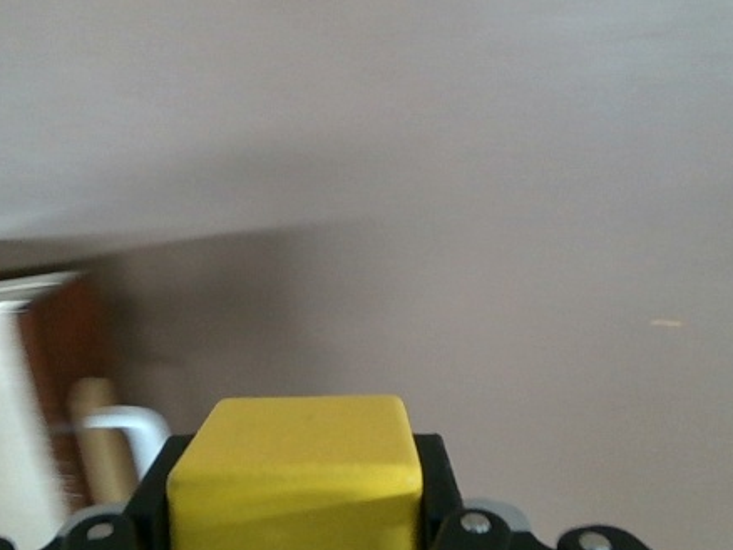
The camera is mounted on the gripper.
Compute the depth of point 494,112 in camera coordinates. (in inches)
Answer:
around 17.7 in
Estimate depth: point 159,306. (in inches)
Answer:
around 20.2 in
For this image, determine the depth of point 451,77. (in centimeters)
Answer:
around 44.5 cm
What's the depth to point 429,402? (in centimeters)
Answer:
around 51.5 cm
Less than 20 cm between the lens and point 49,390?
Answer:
no
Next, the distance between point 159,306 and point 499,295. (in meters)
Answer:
around 0.265 m
